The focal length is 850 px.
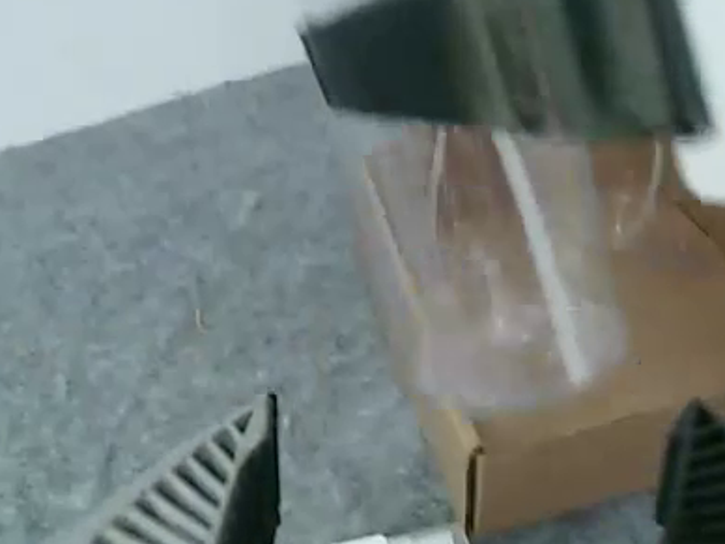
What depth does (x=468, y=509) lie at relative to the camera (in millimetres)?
264

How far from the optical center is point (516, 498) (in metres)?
0.264

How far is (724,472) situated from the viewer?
0.342 feet

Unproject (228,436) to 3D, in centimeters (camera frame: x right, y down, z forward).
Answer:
(-1.8, 2.2, 11.3)

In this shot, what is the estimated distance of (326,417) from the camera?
315 millimetres

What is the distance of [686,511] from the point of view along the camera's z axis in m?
0.098

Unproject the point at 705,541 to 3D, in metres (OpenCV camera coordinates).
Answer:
(0.037, 0.029, 0.093)

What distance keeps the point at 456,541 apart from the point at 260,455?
16.2cm

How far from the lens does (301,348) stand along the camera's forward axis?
33.8 centimetres

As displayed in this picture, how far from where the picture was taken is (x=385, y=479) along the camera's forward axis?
295 mm

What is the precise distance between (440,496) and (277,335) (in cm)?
9.5

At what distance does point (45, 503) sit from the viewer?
297 millimetres
